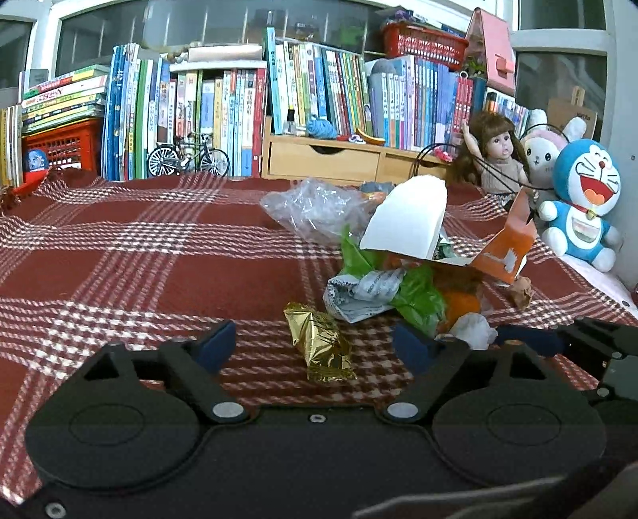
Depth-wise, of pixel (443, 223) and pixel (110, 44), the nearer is pixel (443, 223).
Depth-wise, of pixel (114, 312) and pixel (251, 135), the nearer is pixel (114, 312).
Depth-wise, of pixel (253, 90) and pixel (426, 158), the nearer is pixel (253, 90).
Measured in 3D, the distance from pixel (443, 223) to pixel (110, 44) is 1.040 metres.
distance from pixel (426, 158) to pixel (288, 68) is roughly 0.368 metres
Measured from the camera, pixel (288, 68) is 0.550 metres away.
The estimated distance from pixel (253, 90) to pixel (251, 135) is 0.096 metres.
